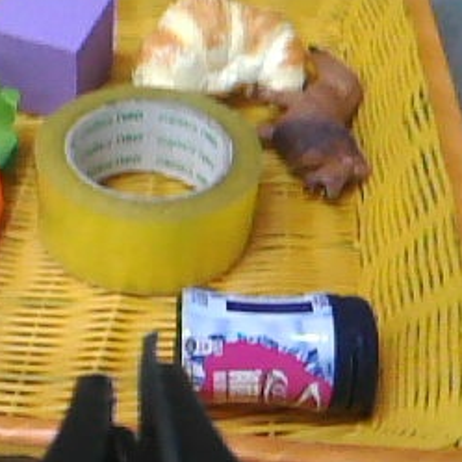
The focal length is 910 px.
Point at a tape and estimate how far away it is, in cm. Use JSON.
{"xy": [128, 242], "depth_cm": 40.9}
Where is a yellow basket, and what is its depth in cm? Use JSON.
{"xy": [405, 240], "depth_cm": 42.1}
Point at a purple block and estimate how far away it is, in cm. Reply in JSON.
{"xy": [45, 32], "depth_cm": 49.7}
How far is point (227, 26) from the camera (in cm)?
51.5
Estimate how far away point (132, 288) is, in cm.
42.9
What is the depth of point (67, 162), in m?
0.429
